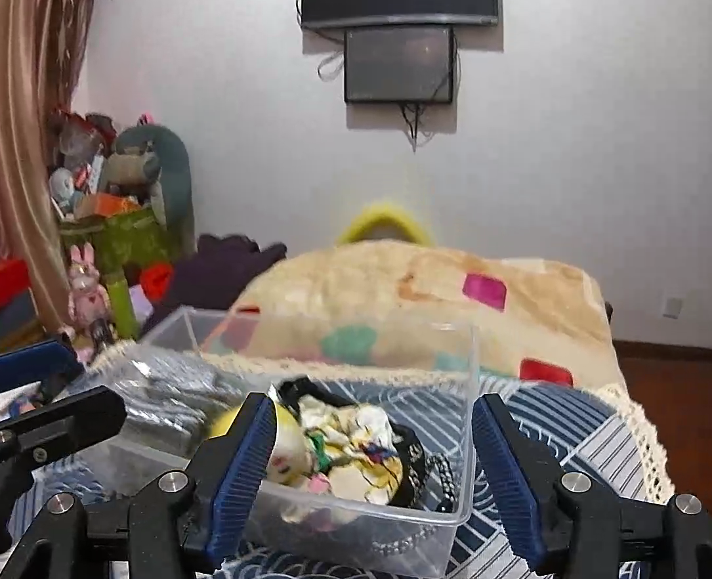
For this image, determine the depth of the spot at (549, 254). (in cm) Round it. About 145 centimetres.
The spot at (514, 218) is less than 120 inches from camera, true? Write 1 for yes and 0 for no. 1
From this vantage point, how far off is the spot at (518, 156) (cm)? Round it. About 135 centimetres.
